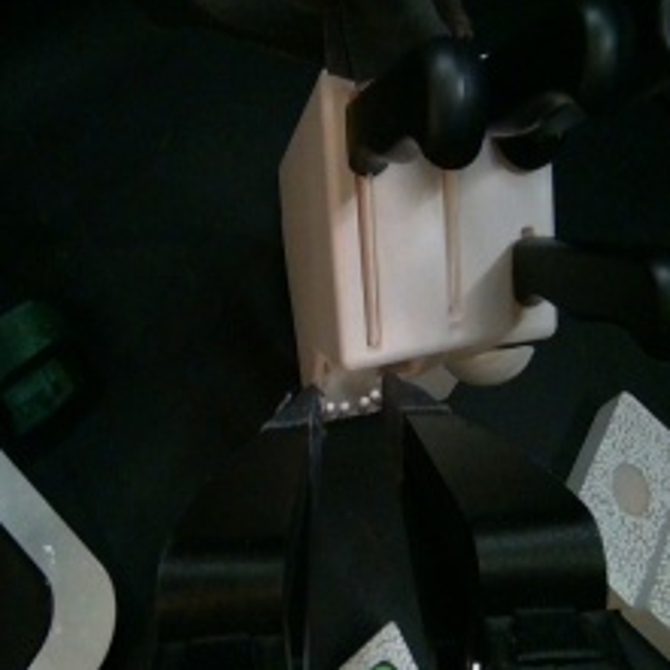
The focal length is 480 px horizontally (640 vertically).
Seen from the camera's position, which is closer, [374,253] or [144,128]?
[374,253]

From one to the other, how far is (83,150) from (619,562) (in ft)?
1.067

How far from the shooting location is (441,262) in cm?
13.7

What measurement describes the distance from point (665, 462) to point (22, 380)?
301 millimetres

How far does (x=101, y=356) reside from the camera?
0.236 m

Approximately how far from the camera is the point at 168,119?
0.968ft

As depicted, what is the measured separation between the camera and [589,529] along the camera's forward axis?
74mm

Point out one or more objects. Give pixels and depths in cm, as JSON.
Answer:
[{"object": "white utensil block", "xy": [398, 247], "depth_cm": 13.4}]

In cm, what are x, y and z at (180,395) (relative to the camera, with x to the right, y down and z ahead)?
(-7.6, 2.2, 23.2)

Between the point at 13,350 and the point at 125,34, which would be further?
the point at 125,34

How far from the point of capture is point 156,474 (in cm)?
21.8

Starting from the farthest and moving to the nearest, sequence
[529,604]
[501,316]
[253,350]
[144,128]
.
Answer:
[144,128] → [253,350] → [501,316] → [529,604]

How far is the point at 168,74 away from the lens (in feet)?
1.014

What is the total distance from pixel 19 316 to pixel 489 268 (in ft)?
0.647

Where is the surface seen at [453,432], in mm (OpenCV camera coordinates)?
(26, 16, 103)

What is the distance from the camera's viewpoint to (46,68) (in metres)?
0.302

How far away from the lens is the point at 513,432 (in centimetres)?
24.1

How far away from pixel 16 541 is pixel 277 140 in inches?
8.23
